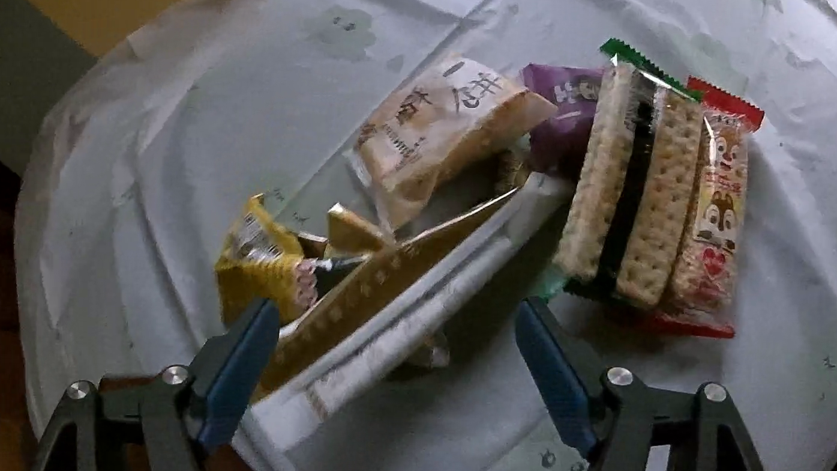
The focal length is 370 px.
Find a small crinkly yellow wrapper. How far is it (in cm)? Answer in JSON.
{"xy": [459, 113], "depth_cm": 16.0}
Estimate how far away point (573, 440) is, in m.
0.063
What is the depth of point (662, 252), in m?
0.109
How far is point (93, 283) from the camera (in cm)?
26.0
